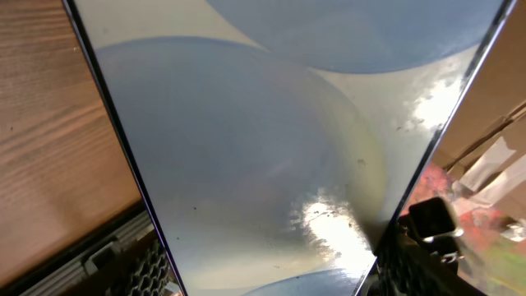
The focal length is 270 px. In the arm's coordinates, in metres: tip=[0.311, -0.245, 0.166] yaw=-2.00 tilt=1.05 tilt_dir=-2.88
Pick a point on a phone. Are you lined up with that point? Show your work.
Phone: at (282, 101)
Going straight down, the gripper lands at: (261, 242)
Gap right in the picture ≈ 0.024 m
Gap up in the picture ≈ 0.048 m
Picture right, in the arm's axes = (cos(yaw), sin(yaw)) = (cos(-2.00), sin(-2.00)) = (-0.416, -0.909)
Picture up, in the arm's axes = (-sin(yaw), cos(yaw)) = (0.909, -0.416)
Move = gap right × picture right + gap up × picture up = 0.024 × (-0.416, -0.909) + 0.048 × (0.909, -0.416) = (0.034, -0.042) m
Goal = tip + move = (0.311, -0.245) + (0.034, -0.042) = (0.345, -0.287) m
Length of the move = √(0.034² + (-0.042)²) = 0.054 m
Lined up (within 0.02 m)? 0.054 ≥ 0.02, so no
